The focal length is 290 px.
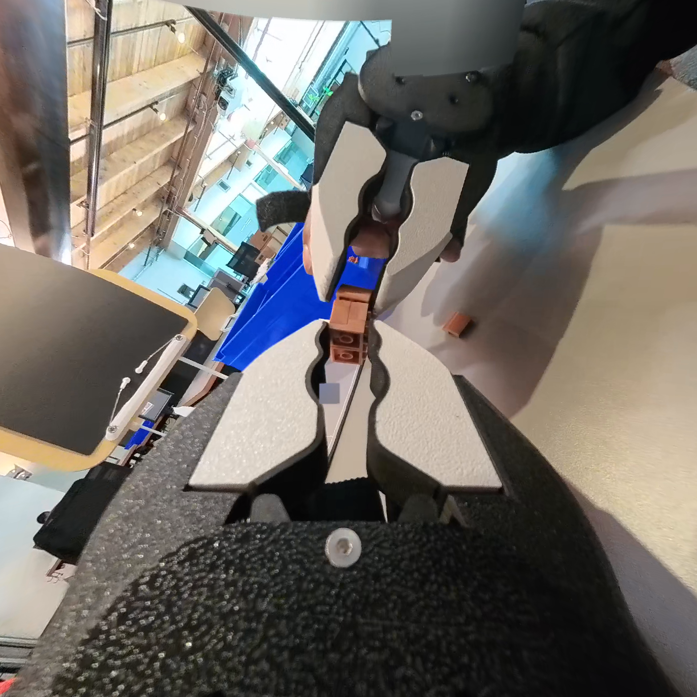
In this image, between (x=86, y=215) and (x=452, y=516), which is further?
(x=86, y=215)

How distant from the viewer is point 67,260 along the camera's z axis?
3.56 metres

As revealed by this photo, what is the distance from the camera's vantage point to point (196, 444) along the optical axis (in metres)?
0.07

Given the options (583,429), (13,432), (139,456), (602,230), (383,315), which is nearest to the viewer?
(583,429)

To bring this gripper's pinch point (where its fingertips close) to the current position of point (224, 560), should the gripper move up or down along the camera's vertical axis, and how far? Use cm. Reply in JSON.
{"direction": "down", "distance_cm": 4.5}

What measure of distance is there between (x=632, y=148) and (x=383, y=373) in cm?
24.8

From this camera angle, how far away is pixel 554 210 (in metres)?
0.22

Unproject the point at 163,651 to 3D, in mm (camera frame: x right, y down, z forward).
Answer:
(-25, 40, 39)

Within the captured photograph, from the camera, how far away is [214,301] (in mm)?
2032

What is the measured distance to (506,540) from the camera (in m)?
0.05

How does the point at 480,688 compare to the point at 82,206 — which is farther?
the point at 82,206

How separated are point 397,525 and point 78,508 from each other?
9.688ft

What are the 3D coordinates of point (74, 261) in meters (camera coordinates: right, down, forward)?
(-4.648, -1.480, 4.956)

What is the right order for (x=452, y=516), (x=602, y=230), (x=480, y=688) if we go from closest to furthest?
(x=480, y=688), (x=452, y=516), (x=602, y=230)

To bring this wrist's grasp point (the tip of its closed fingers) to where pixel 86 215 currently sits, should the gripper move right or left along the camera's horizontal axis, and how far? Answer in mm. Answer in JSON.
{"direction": "left", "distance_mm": 4033}

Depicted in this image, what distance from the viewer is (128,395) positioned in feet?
1.70

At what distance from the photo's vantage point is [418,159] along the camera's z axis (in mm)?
168

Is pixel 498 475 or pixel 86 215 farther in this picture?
pixel 86 215

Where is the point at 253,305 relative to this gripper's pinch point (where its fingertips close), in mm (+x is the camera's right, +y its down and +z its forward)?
(-182, -72, 422)

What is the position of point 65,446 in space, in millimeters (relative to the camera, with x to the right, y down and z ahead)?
(-445, 155, 460)

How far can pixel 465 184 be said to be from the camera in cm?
14.7

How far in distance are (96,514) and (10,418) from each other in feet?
7.50

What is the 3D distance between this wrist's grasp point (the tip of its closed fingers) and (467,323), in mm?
118

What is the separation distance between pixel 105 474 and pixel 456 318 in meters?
2.83

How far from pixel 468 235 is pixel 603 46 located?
142mm

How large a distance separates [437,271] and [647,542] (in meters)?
0.24

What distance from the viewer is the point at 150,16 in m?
3.60
